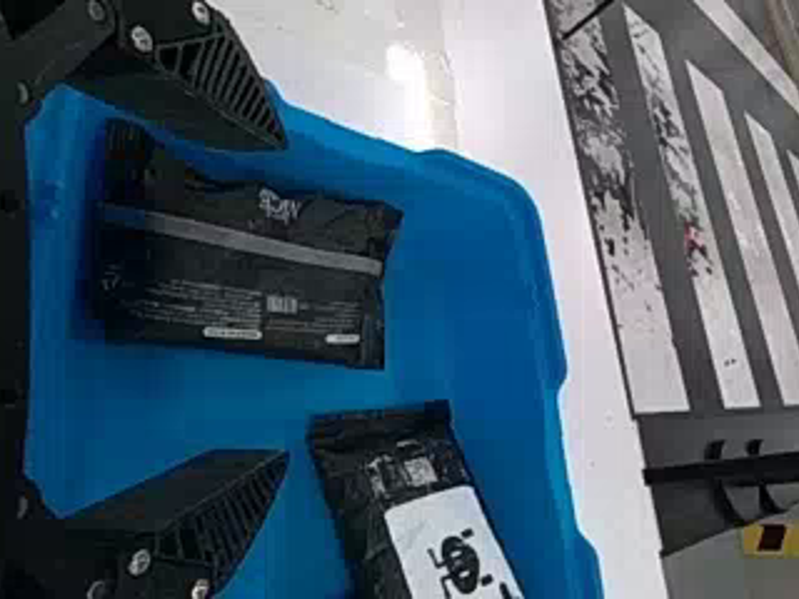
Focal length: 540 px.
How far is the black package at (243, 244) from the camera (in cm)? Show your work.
Physical size ≈ 12.8 cm
Edge pixels: (99, 227), (386, 261)
Apparent size = √((386 - 99)² + (261 - 227)²) = 289 px
Distance = focal length × physical size / apparent size = 540 × 12.8 / 289 = 23.9 cm
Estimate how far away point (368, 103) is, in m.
0.36
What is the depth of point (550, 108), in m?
0.53
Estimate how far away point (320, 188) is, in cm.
27.1
